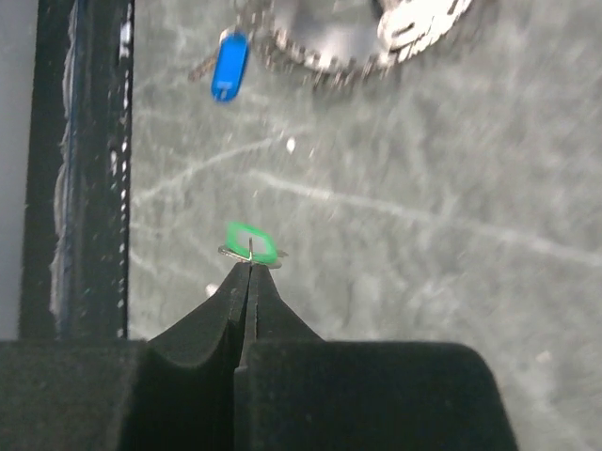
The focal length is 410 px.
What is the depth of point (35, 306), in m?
0.333
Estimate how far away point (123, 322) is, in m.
0.296
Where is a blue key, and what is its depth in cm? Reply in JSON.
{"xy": [234, 49], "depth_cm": 28.1}
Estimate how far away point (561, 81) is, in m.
0.196
